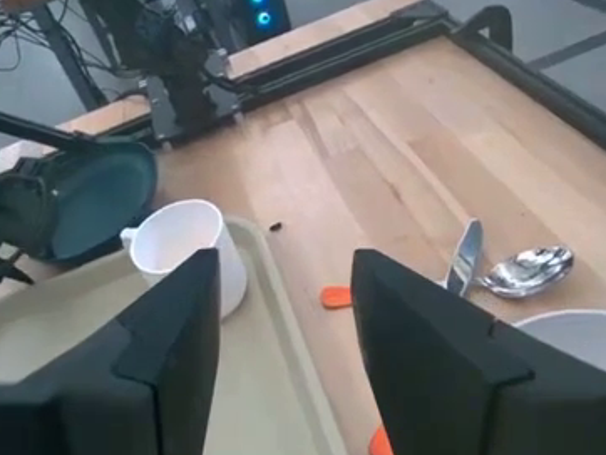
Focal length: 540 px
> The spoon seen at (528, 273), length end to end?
Roughly 6.4 centimeters
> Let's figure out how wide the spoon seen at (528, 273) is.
Roughly 3.3 centimeters
